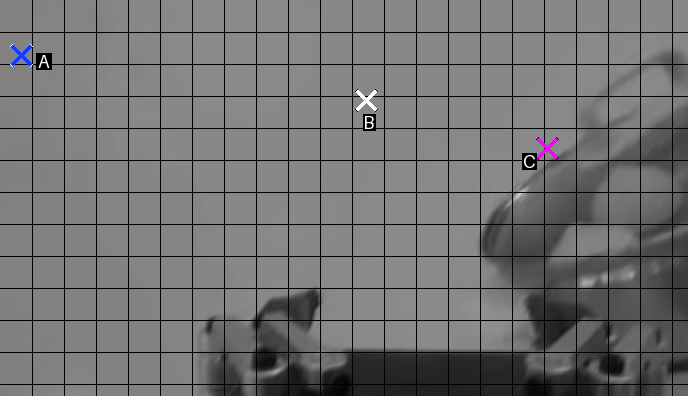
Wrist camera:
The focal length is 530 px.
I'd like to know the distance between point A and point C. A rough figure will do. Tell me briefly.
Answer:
Point A and point C sit about 66 cm from each other.
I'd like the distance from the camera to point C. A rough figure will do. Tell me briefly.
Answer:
Relative to the camera, point C sits at a depth of 67 cm.
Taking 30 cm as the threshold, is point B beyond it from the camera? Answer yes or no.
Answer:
Yes.
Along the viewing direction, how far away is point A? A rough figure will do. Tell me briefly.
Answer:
Point A has a depth from the camera of 66 cm.
